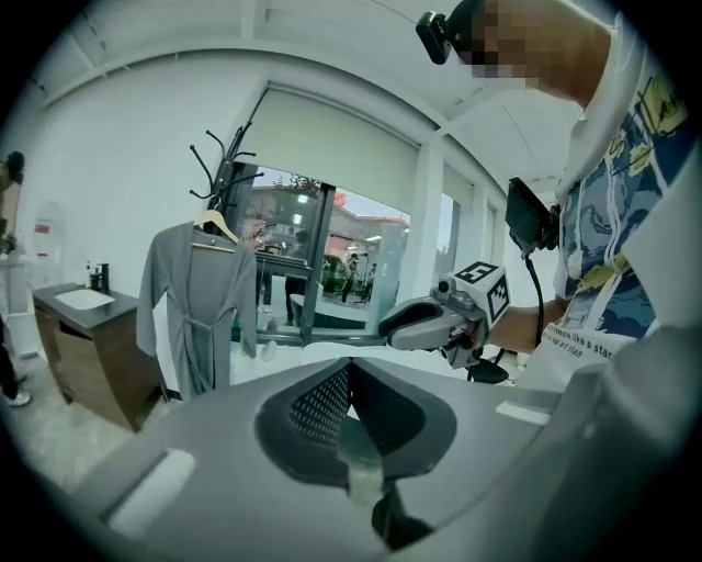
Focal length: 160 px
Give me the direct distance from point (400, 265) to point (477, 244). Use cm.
roughly 113.0 centimetres
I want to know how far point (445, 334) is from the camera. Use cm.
roughly 17.6 centimetres
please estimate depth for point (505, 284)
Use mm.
roughly 175 millimetres
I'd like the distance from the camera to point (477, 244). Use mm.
roughly 1752 millimetres
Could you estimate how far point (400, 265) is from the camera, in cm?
roughly 161.5 centimetres
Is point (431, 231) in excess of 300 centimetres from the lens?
no
